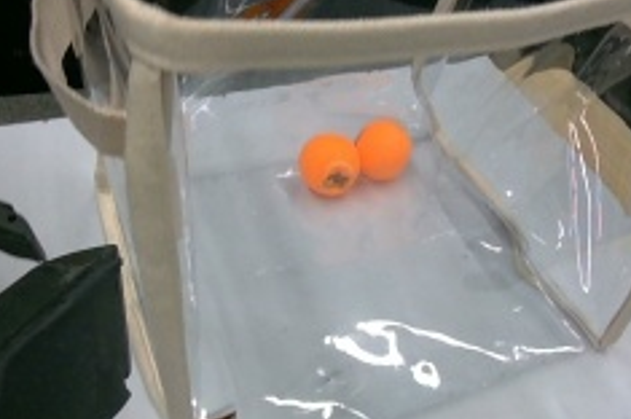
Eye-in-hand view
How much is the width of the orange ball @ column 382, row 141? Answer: 1.3 in
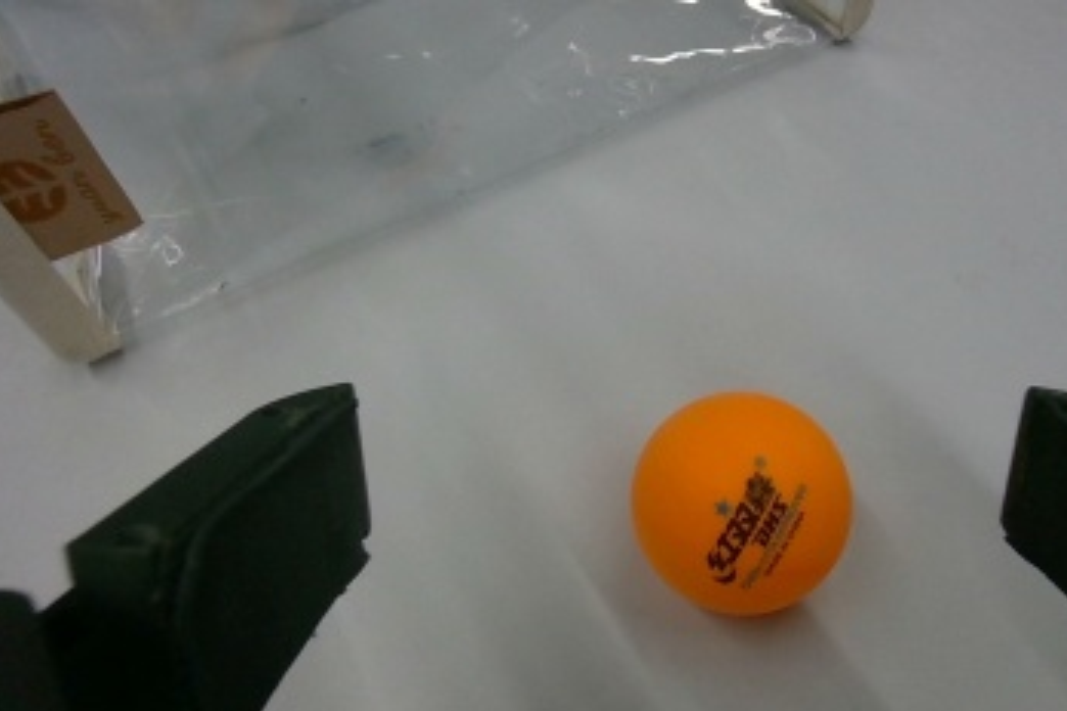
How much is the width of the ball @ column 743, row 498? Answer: 1.4 in
